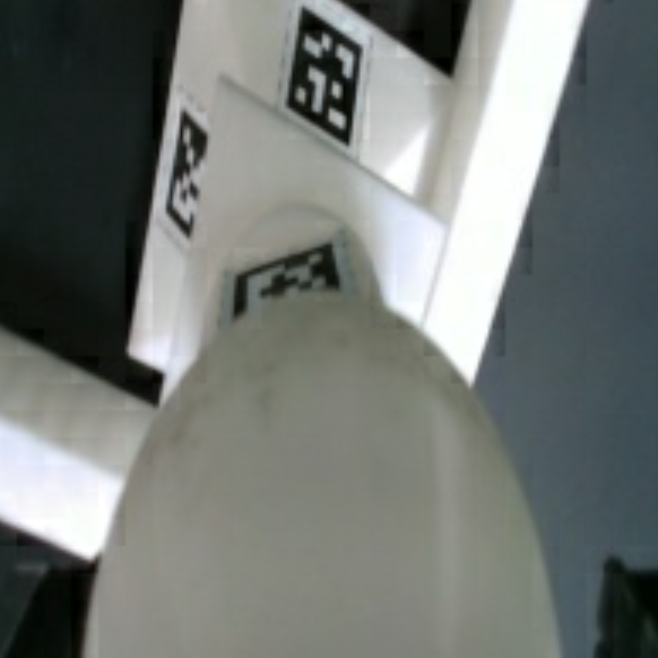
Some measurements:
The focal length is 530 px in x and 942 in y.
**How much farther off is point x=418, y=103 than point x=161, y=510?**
How much farther point x=418, y=103 is than point x=161, y=510 from the camera: 4.2 inches.

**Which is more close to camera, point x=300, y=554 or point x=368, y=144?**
In the comparison between point x=300, y=554 and point x=368, y=144, the closer to the camera is point x=300, y=554.

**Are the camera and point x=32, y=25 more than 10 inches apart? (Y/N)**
N

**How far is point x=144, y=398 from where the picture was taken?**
Point x=144, y=398 appears at a camera distance of 7.7 inches.

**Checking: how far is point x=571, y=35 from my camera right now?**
The z-distance from the camera to point x=571, y=35 is 6.0 inches.

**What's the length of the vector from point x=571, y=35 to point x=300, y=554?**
The segment joining point x=571, y=35 and point x=300, y=554 has a length of 5.2 inches.

